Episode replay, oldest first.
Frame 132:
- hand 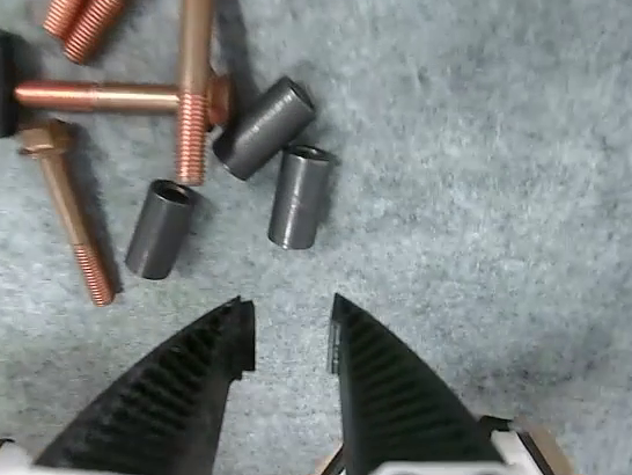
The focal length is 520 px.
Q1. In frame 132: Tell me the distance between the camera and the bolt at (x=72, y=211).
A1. About 187 mm from the camera.

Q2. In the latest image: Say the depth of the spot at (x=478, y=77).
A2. About 173 mm from the camera.

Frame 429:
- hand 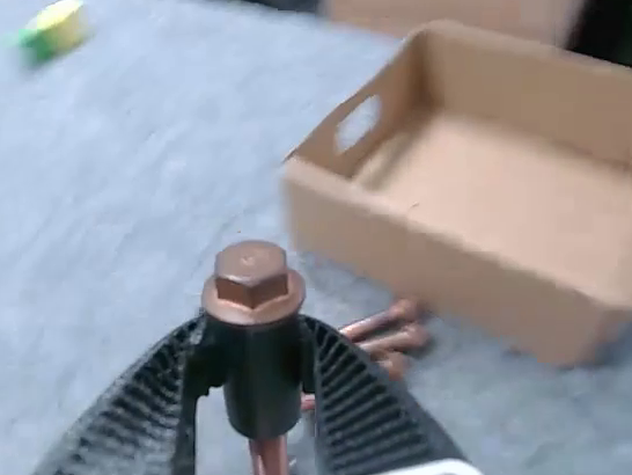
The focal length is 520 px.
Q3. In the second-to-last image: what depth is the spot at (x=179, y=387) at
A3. 101 mm from the camera.

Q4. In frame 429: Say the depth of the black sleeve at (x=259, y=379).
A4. Looks like 122 mm.

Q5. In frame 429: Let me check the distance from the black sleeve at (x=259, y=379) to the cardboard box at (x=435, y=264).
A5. Approximately 167 mm.

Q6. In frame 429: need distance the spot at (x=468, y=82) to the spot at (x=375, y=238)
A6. They're about 174 mm apart.

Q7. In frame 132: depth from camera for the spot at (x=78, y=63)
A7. Depth: 169 mm.

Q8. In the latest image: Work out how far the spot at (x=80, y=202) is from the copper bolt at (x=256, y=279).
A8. 302 mm or so.

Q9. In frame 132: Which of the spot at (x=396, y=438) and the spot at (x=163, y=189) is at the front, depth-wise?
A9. The spot at (x=396, y=438) is nearer the lens.

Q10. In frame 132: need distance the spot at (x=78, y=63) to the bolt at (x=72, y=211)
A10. Roughly 52 mm in a straight line.

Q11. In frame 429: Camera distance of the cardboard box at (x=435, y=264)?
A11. The cardboard box at (x=435, y=264) sits about 270 mm away.

